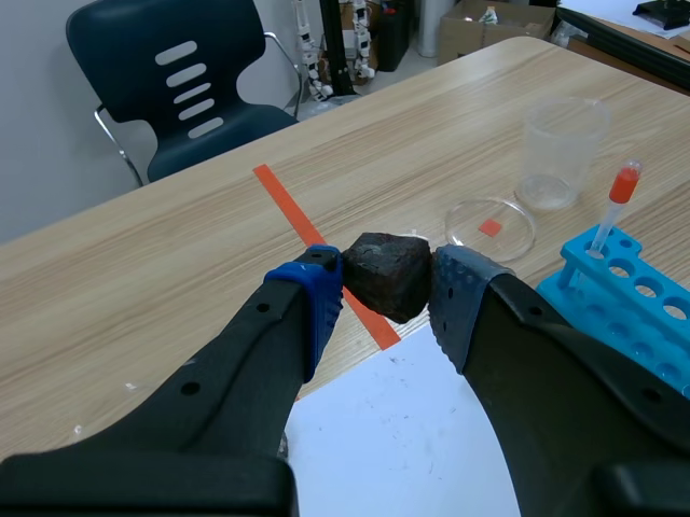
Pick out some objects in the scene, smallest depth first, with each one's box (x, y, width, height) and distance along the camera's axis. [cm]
- white paper sheet: [287, 326, 233, 191]; 32.3 cm
- blue test tube rack: [537, 226, 153, 173]; 35.3 cm
- orange tape strip: [253, 165, 147, 185]; 38.1 cm
- clear plastic cup: [515, 98, 95, 112]; 44.1 cm
- clear petri dish: [445, 198, 91, 65]; 44.5 cm
- dark blue chair: [67, 0, 235, 186]; 102.9 cm
- cardboard box: [438, 0, 117, 65]; 196.3 cm

